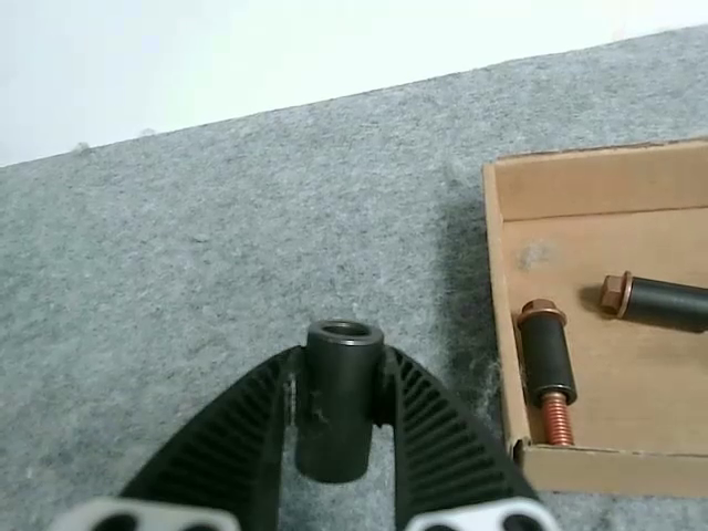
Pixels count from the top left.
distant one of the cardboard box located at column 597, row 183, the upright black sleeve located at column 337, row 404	the cardboard box
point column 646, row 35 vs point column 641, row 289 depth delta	20 centimetres
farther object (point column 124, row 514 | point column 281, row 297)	point column 281, row 297
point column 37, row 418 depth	24 centimetres
